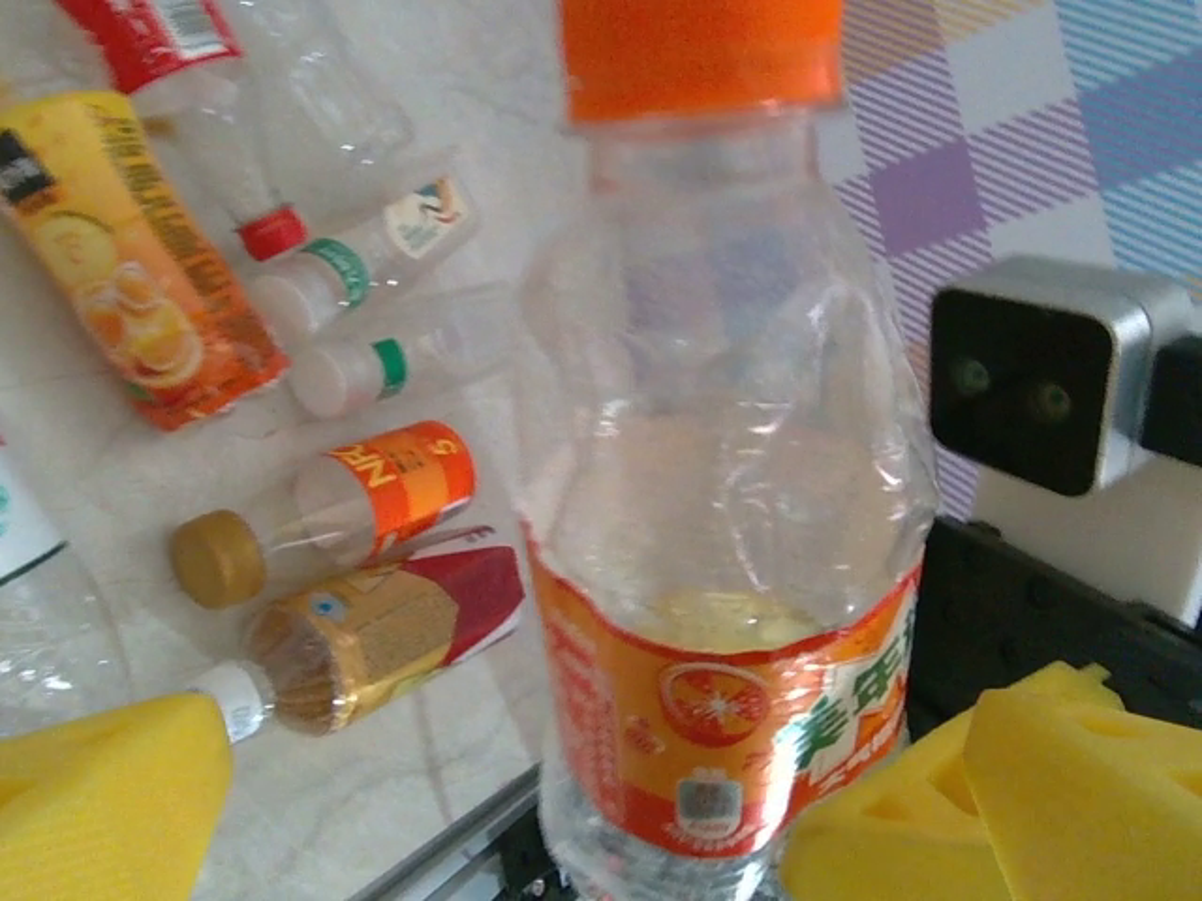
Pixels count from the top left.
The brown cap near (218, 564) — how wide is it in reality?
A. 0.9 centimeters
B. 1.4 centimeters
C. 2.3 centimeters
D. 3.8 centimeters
D. 3.8 centimeters

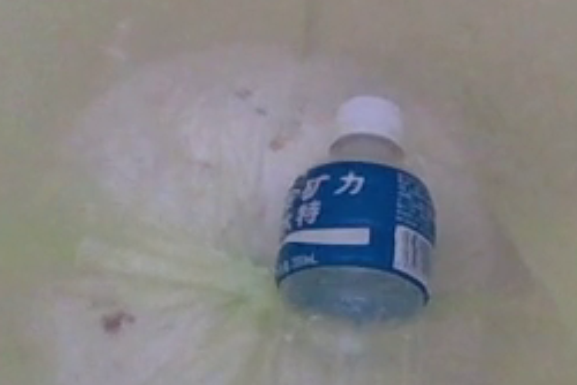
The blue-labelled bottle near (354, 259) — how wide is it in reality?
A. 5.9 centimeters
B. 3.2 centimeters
A. 5.9 centimeters

